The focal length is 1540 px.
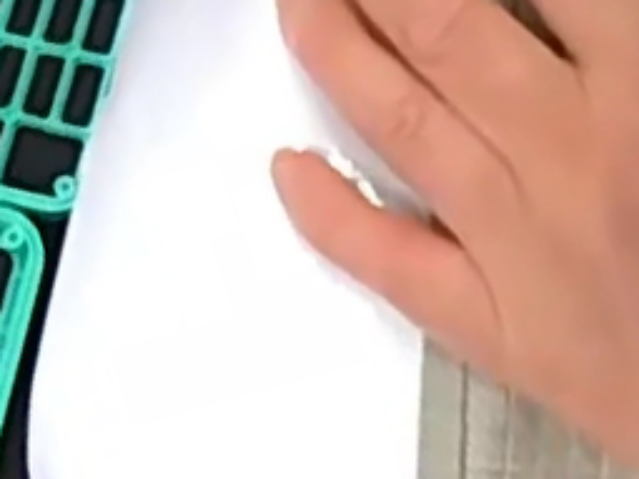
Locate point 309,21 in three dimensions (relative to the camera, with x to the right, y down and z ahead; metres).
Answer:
(-0.002, -0.044, 0.311)

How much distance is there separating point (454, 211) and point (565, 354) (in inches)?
1.31

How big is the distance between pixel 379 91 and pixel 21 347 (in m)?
0.084

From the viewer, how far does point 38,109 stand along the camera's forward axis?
31.4 centimetres

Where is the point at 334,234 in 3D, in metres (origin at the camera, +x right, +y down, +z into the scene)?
(0.003, -0.001, 0.300)

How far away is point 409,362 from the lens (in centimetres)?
30.5

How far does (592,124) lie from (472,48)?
27 millimetres

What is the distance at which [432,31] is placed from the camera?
294mm

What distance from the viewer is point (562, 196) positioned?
0.284 metres

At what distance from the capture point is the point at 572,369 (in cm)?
29.4

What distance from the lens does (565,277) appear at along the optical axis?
287 mm

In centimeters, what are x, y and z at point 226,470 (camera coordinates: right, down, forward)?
(-1.8, 4.4, 30.2)

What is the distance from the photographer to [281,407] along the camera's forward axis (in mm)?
305

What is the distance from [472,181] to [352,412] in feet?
0.170

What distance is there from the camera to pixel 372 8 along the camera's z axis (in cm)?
30.1

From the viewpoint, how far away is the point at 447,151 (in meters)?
0.292
